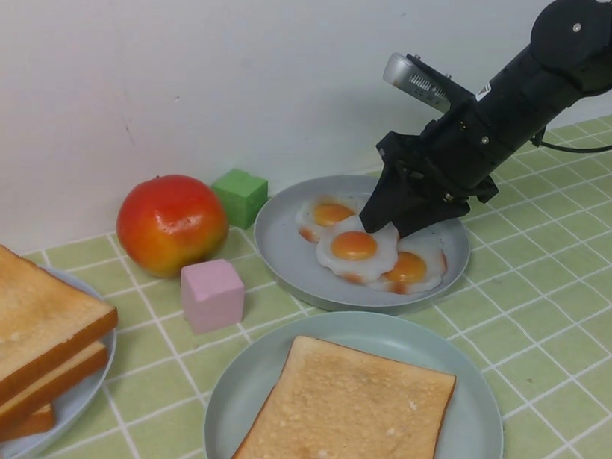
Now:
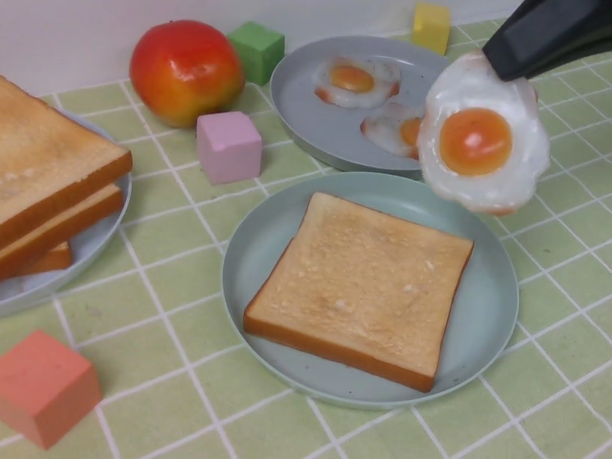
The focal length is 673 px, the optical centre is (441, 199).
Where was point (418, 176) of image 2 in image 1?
[399, 311]
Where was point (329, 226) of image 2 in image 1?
[311, 370]
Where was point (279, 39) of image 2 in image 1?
[263, 184]
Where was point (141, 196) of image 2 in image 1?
[125, 350]
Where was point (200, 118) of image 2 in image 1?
[184, 269]
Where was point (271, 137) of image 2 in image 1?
[253, 281]
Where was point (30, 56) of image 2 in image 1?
[21, 216]
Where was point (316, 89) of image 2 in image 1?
[300, 229]
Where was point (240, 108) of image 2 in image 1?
[223, 254]
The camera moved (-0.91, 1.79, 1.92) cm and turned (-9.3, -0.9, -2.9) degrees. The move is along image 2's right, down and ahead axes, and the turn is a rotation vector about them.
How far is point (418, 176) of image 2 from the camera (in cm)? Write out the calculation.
Same point in image 1: (399, 311)
Lens distortion: small
Corrected for the turn = (399, 311) rotated by (9.3, 0.9, 2.9) degrees = (407, 199)
Disparity in y = 199 - 176 = 23 px
Pixels from centre = 199 - 199 = 0 px
Depth = (focal length * move down - pixels from centre * move ahead) / disparity = (673 * 1.79 - 0 * 1.92) / 23 = (1204.67 - 0) / 23 = 1204.67 / 23 = 52.4 cm
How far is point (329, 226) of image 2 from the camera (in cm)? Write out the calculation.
Same point in image 1: (311, 370)
Lens distortion: small
Corrected for the turn = (311, 370) rotated by (9.3, 0.9, 2.9) degrees = (320, 251)
Disparity in y = 251 - 226 = 25 px
Pixels from centre = 251 - 199 = 52 px
Depth = (focal length * move down - pixels from centre * move ahead) / disparity = (673 * 1.79 - 52 * 1.92) / 25 = (1204.67 - 99.84) / 25 = 1104.83 / 25 = 44.2 cm
